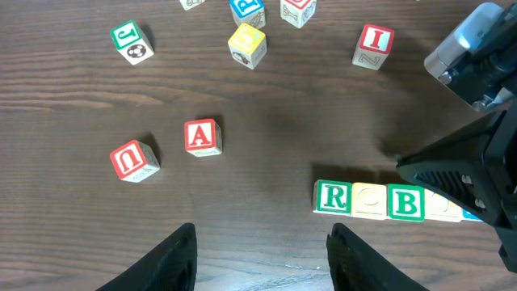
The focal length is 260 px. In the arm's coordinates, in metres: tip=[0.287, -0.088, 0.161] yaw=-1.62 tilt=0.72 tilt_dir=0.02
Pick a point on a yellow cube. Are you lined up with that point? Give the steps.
Yellow cube: pixel (247, 44)
Where the gripper would land if lowered straight down: (268, 223)
Error right in the image ≈ -0.022 m
Error up in the image ≈ 0.180 m
Image right, in the arm's axes = (cos(yaw), sin(yaw)) = (cos(-1.62), sin(-1.62)) = (-0.049, -0.999)
Image up, in the arm's axes = (-sin(yaw), cos(yaw)) = (0.999, -0.049)
Move = error right × image right + error up × image up = -0.022 × (-0.049, -0.999) + 0.180 × (0.999, -0.049) = (0.181, 0.013) m
Goal = tip + move = (0.287, -0.088) + (0.181, 0.013) = (0.468, -0.075) m
Length of the move = √(0.181² + 0.013²) = 0.181 m
Lined up (within 0.02 m)? 0.181 ≥ 0.02, so no
